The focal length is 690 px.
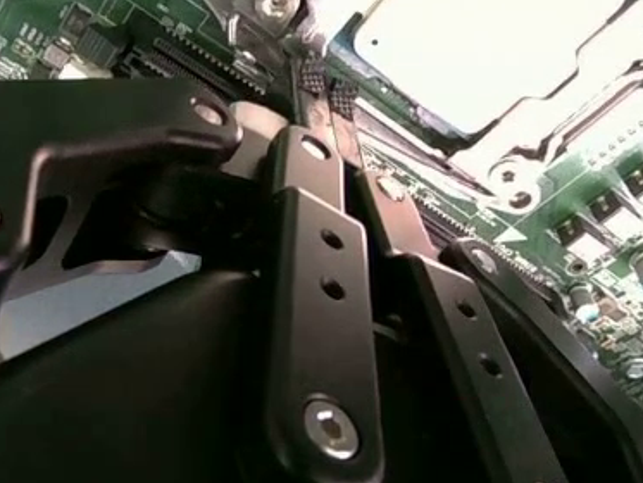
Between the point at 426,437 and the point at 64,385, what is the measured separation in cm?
4.7

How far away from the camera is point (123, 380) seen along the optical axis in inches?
2.82

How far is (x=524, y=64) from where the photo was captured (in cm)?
14.8

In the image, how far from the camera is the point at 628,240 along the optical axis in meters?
0.191

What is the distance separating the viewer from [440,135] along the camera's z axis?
0.537 feet

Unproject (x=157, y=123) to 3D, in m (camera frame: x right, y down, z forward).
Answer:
(-0.025, -0.018, 0.105)

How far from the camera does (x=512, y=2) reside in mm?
138

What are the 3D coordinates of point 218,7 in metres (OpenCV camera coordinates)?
(-0.022, -0.049, 0.142)

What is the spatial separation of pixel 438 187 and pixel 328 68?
45 millimetres

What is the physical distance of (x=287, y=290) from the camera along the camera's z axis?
0.087 metres

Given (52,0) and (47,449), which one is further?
(52,0)

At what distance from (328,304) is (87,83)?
2.01 inches

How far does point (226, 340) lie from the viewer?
0.085 meters

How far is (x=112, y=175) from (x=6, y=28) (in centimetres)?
6.8

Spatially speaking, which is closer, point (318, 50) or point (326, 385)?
point (326, 385)

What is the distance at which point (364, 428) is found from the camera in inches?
2.92

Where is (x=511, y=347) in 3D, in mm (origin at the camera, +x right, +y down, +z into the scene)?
(32, 18, 118)

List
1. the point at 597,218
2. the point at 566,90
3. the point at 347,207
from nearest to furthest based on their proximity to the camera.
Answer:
the point at 347,207 → the point at 566,90 → the point at 597,218

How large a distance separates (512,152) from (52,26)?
0.108 m

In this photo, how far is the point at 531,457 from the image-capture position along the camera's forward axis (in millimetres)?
85

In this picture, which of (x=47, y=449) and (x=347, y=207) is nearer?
(x=47, y=449)

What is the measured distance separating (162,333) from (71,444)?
0.066ft

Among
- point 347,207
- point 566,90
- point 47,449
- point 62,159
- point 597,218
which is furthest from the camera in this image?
point 597,218
